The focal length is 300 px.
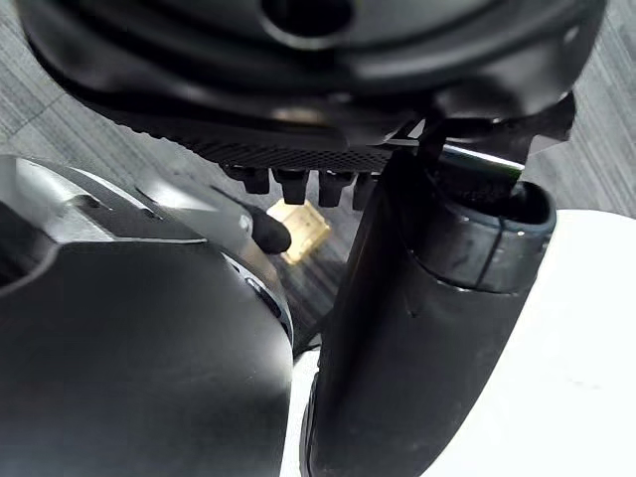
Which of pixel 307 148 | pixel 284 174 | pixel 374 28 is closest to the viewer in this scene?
pixel 374 28

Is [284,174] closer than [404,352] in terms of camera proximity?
No

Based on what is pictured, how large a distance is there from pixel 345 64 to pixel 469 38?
16 mm

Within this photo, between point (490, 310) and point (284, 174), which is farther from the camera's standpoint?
point (284, 174)

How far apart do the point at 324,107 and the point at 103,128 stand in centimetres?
70.7

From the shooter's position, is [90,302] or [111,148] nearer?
[90,302]

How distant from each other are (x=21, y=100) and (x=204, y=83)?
78.0 cm

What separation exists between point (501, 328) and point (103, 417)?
7.2 cm

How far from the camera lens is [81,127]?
560 millimetres

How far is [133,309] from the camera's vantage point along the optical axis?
0.242ft

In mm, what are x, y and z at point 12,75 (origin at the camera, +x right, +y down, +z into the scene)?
(-580, -336, 527)

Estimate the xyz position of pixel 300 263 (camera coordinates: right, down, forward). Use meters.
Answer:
(-0.062, 0.015, 0.649)

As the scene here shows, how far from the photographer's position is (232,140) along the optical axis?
62 mm

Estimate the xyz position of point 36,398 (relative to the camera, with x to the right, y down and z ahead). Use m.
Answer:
(-0.048, 0.023, 0.048)

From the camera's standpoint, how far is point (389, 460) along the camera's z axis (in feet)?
0.212

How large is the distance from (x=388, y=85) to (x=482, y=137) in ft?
0.061

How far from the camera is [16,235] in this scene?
0.068m

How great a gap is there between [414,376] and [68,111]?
0.767m

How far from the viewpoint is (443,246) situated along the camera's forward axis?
0.141ft

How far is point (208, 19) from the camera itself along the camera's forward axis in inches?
1.49

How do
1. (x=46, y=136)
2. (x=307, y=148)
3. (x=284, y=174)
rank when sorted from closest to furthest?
(x=307, y=148) → (x=284, y=174) → (x=46, y=136)

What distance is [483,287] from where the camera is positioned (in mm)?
44

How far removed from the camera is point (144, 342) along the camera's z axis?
0.071m
